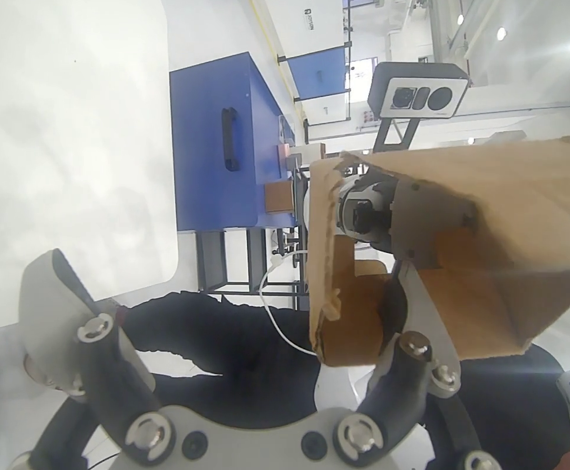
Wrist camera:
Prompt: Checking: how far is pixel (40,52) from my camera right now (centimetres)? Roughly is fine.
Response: It's about 31 centimetres away.

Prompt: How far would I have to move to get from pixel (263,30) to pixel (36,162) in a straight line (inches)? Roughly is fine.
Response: It comes to 178 inches.

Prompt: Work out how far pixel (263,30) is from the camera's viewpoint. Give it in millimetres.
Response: I'd estimate 3919 millimetres.

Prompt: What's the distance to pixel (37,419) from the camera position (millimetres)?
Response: Estimated at 803 millimetres.

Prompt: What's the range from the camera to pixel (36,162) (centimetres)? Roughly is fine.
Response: Around 31 centimetres.

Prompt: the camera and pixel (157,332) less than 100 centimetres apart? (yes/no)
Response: Yes.

